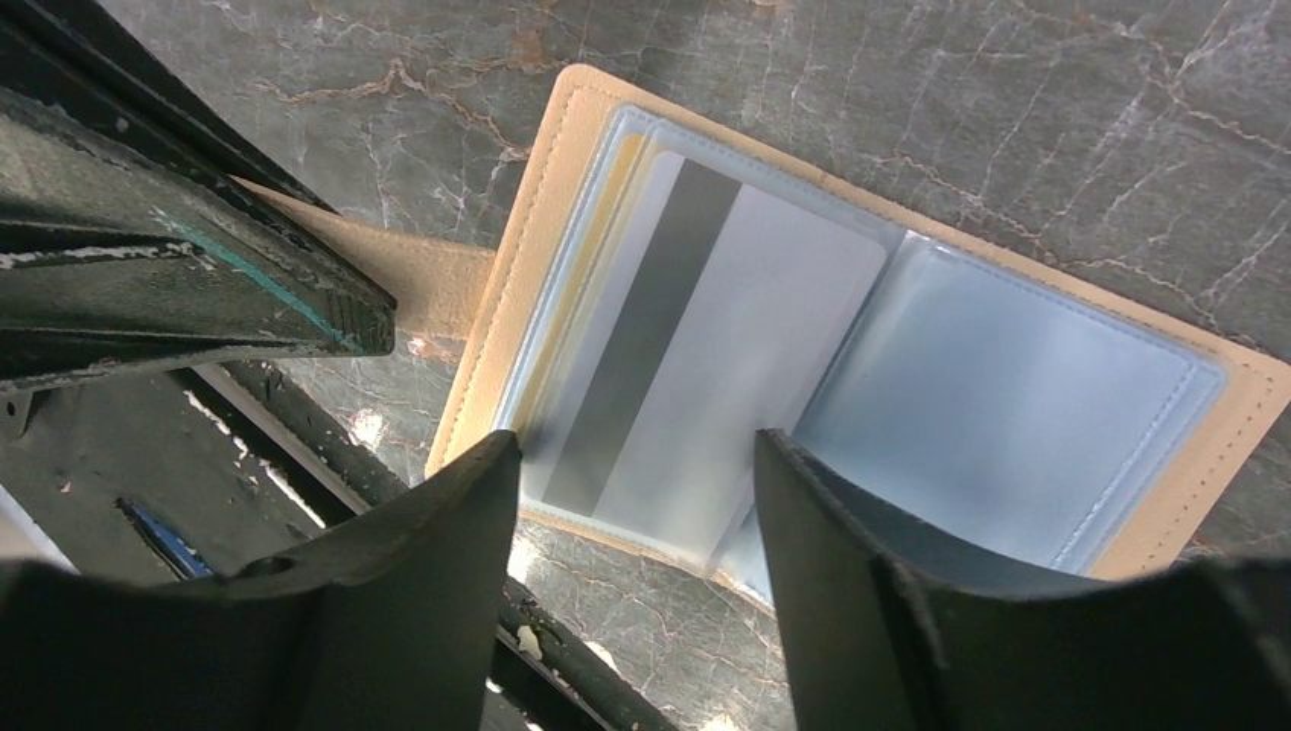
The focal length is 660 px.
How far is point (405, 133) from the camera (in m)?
0.196
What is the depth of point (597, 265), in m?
0.138
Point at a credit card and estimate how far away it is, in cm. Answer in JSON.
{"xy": [685, 335], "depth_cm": 14.5}
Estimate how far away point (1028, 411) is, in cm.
13.8
